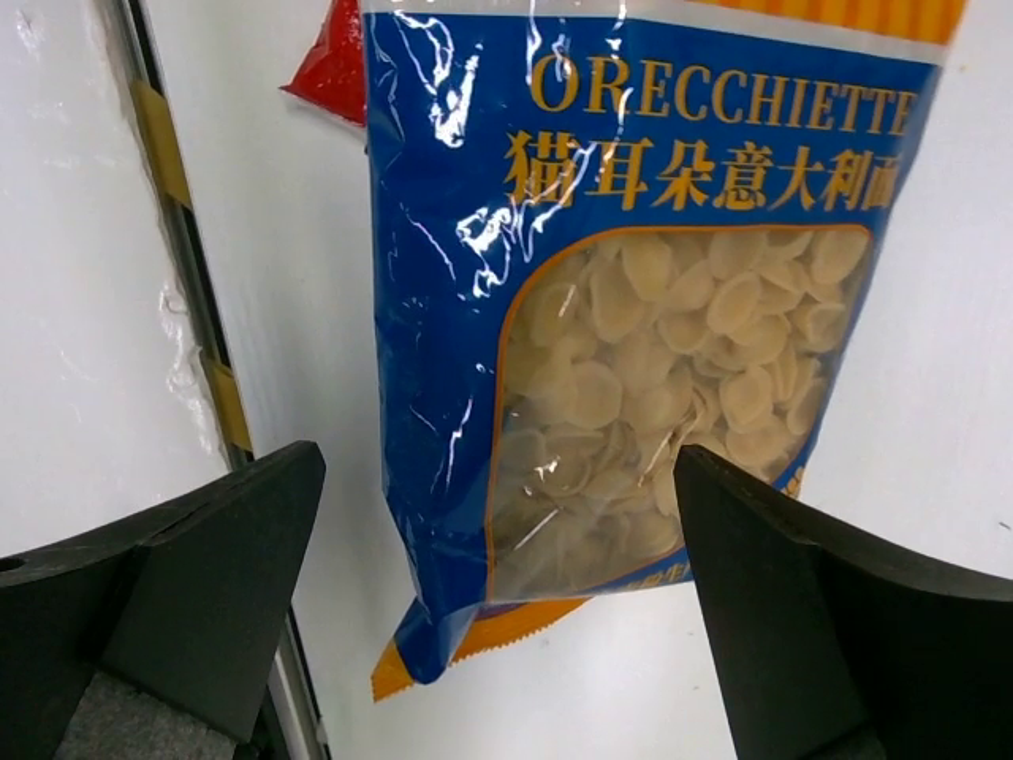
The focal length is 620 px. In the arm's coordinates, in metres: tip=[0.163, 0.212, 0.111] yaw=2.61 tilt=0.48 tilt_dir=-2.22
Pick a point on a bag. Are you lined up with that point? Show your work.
Bag: at (328, 79)
Spot straight below the gripper: (491, 329)
Offset right in the image ~ -0.051 m
Offset up in the image ~ 0.087 m
Image right, in the arm's axes = (cos(yaw), sin(yaw)) = (cos(2.61), sin(2.61)) = (-0.862, 0.507)
Image up, in the arm's axes = (-sin(yaw), cos(yaw)) = (-0.507, -0.862)
Move = offset right * image right + offset up * image up = -0.051 * (-0.862, 0.507) + 0.087 * (-0.507, -0.862) = (0.000, -0.101) m
New position = tip + move = (0.163, 0.212) + (0.000, -0.101) = (0.163, 0.111) m
Distance to move = sqrt(0.000**2 + (-0.101)**2) = 0.101 m
Lined up (within 0.02 m)? 0.101 >= 0.02, so no
